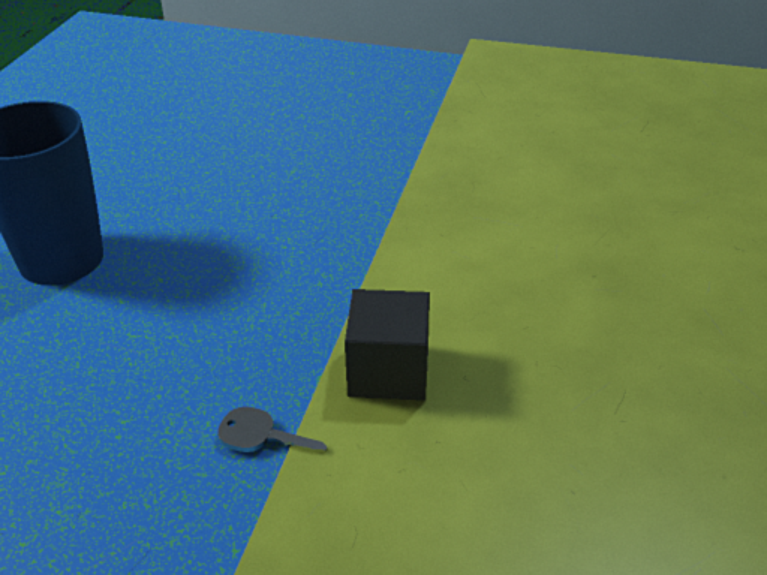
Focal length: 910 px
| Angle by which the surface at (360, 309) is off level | 0° |
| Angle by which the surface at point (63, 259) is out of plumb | 6° |
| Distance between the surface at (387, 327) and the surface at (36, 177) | 19 centimeters |
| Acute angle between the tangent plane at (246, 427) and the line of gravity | 90° |
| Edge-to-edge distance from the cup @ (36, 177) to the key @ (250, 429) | 14 centimeters |
